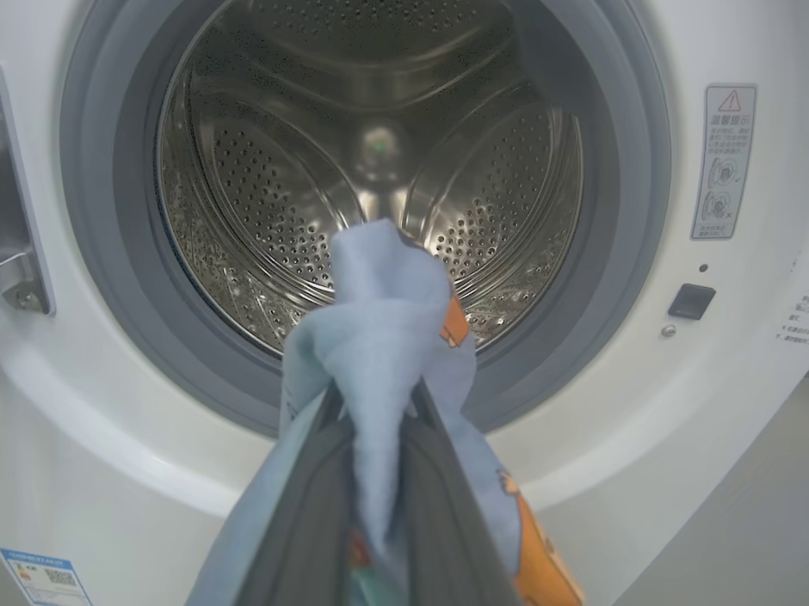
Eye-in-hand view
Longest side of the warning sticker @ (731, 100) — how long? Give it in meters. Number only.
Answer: 0.081
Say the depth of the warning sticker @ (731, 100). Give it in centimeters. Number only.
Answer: 19.9
